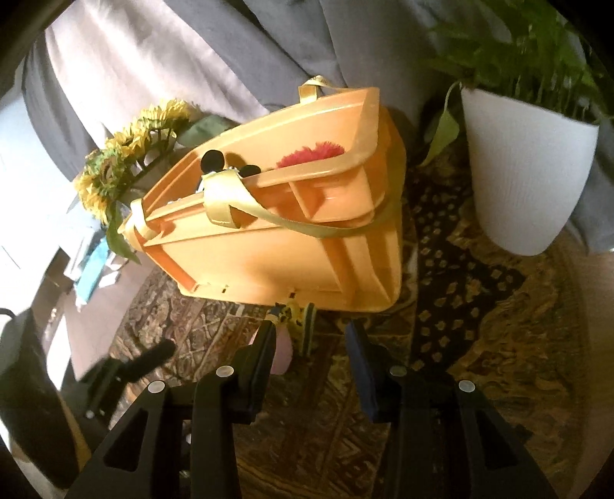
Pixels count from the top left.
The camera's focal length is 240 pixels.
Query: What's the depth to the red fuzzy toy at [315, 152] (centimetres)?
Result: ~19.2 centimetres
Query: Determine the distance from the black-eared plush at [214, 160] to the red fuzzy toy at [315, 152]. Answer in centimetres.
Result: ~15.8 centimetres
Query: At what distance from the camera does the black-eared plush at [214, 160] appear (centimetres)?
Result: ~27.2 centimetres
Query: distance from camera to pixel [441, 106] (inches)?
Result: ~9.3 inches
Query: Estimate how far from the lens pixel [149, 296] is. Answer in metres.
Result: ~0.359 metres
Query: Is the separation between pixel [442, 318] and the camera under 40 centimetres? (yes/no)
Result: yes
